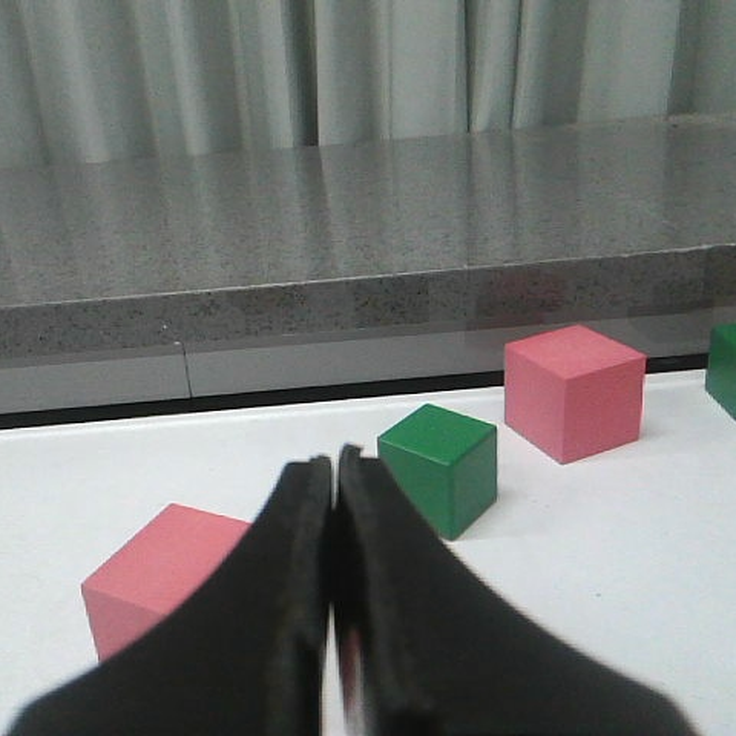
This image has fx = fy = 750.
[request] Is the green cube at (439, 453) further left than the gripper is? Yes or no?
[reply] no
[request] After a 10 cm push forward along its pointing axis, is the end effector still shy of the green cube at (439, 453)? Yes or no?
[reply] yes
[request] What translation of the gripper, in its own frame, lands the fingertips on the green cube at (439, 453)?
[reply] right: 6.0 cm, down: 12.3 cm and forward: 25.0 cm
